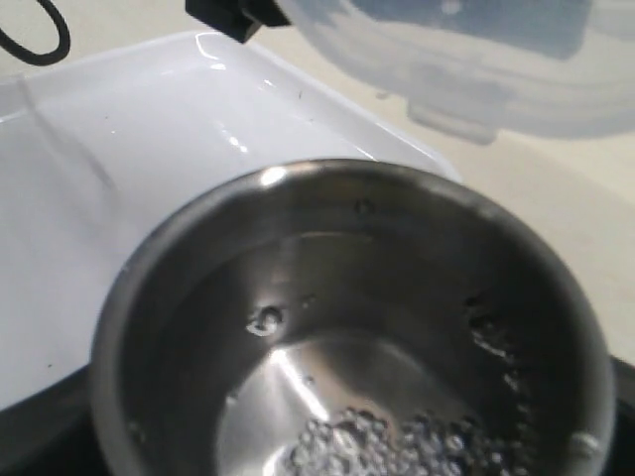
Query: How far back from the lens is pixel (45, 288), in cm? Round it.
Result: 17
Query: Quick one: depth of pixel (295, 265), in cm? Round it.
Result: 11
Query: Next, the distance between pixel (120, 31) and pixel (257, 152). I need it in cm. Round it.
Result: 15
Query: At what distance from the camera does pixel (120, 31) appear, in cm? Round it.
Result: 31
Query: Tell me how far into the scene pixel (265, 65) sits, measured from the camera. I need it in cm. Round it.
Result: 28
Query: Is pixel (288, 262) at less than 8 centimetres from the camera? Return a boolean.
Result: False
